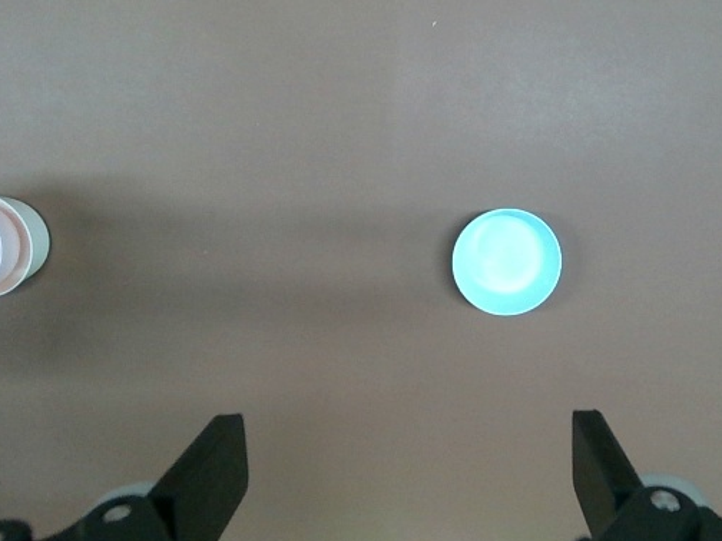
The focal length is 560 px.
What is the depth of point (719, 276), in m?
0.650
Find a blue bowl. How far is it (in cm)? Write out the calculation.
Location: (507, 249)
Endpoints: (453, 262), (560, 262)
Span in the image = 560 - 453 = 107 px
Physical span ≈ 12.2 cm
Distance = focal length × physical span / span in the image = 560 × 12.2 / 107 = 63.9 cm
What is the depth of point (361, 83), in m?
0.629
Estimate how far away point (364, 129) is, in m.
0.636
